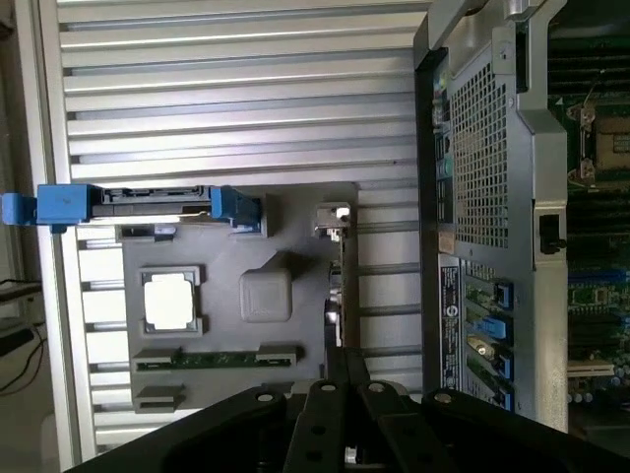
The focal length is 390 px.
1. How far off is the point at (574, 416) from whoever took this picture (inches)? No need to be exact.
13
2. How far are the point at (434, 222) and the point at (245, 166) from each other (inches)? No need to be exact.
7
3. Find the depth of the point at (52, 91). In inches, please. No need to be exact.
14
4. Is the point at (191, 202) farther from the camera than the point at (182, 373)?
No
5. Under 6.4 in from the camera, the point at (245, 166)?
No
